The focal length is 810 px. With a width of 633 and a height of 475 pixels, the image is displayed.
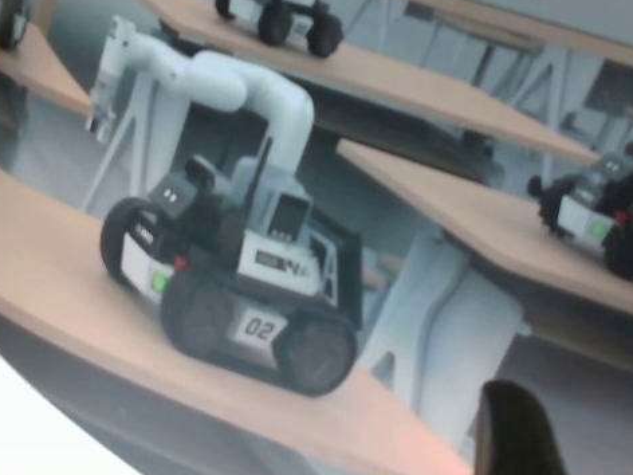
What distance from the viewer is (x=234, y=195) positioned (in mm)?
158

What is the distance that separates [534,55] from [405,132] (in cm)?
2.5

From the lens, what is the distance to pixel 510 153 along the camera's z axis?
136mm

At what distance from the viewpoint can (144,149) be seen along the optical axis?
0.550 feet

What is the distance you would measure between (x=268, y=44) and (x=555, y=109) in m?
0.056

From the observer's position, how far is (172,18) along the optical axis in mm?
164

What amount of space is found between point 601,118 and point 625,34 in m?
0.013

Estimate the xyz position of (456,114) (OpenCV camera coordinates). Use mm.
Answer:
(24, -21, 140)

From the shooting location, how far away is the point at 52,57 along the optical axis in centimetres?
17.7

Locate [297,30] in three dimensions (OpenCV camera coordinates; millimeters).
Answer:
(-4, -39, 154)

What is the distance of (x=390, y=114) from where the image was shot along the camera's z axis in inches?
5.72

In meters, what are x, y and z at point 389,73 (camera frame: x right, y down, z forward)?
(0.013, -0.029, 0.145)

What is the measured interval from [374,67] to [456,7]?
18mm

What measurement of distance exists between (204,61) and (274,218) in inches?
1.36

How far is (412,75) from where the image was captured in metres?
0.143

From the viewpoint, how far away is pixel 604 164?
12.9cm

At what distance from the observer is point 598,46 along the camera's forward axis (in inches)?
5.03

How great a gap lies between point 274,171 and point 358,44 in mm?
28
